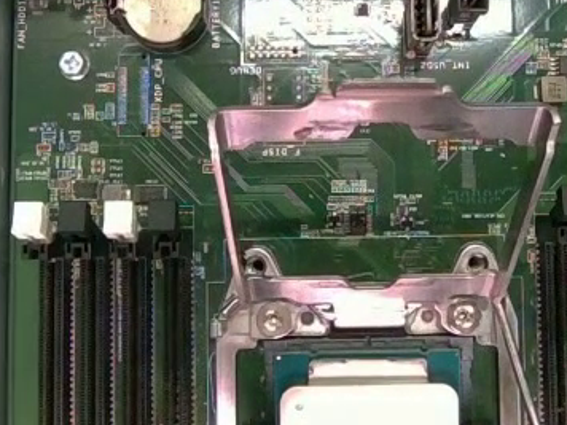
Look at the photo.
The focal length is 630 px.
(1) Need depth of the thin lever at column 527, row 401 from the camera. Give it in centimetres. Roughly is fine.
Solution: 15 centimetres.
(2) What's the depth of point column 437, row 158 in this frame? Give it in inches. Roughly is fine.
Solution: 6 inches.
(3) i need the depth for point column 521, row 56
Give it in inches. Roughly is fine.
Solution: 6 inches.
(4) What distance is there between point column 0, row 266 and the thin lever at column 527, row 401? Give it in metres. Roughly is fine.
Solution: 0.13 metres.
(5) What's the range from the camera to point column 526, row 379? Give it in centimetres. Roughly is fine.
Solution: 16 centimetres.
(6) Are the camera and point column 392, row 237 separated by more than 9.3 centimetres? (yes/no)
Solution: Yes.
